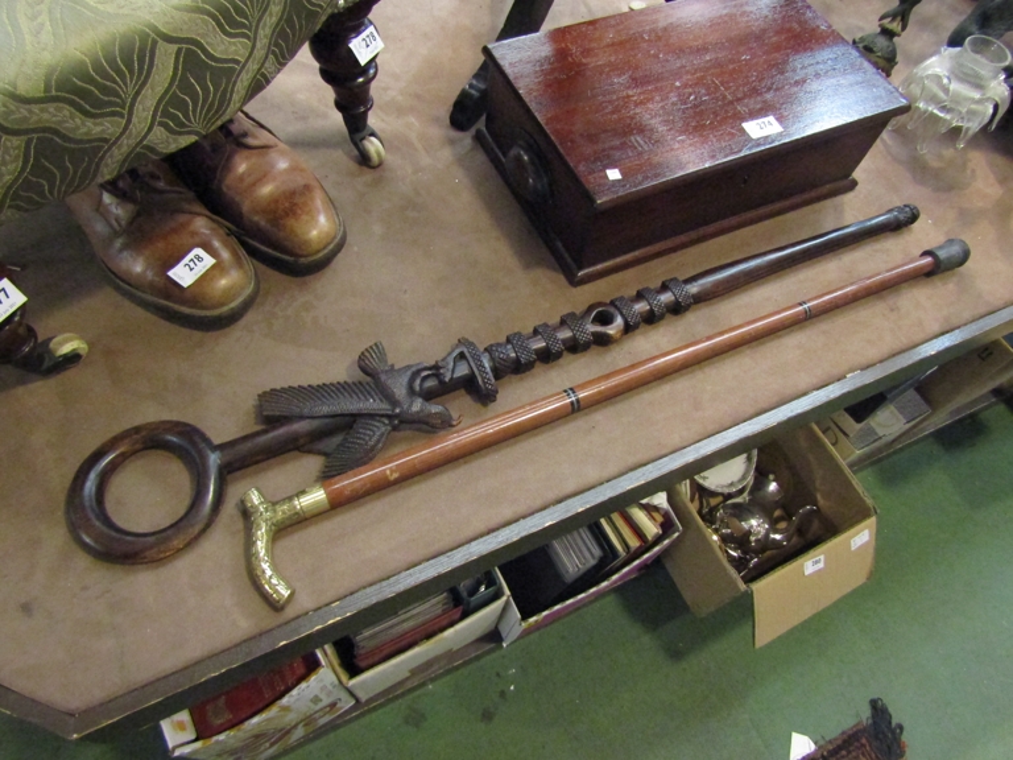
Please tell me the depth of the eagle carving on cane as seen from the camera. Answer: Depth: 0.864m.
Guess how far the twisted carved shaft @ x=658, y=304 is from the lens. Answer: Close to 0.984m.
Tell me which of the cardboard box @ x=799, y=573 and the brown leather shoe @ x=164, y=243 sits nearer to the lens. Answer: Going with the brown leather shoe.
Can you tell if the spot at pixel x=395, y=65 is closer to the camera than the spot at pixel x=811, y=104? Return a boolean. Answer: false
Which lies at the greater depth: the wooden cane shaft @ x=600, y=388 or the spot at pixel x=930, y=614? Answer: That would be the spot at pixel x=930, y=614.
